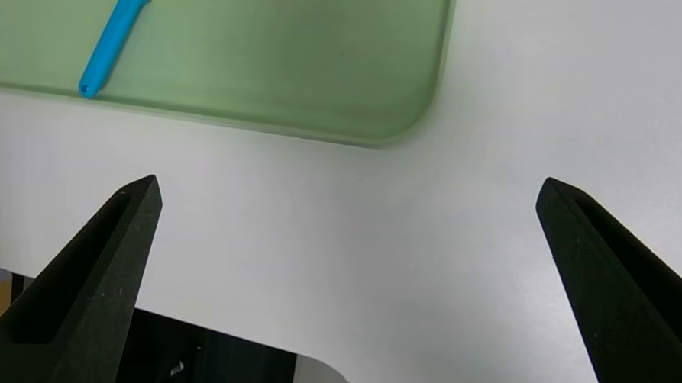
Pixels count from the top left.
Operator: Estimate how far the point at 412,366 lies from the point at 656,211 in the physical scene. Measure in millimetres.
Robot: 158 mm
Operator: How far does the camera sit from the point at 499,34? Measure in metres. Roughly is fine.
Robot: 0.28 m
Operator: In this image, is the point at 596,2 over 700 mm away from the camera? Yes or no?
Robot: No
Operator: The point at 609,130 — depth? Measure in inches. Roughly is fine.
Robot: 11 in
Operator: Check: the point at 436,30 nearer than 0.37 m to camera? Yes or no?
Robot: Yes
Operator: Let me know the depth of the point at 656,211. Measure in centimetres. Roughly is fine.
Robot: 27 cm
